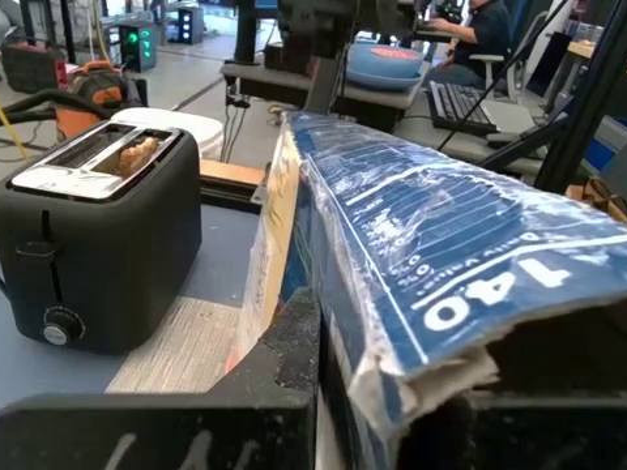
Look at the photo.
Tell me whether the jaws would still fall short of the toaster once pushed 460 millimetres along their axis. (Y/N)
N.
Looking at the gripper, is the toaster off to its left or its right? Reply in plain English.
Left for the toaster.
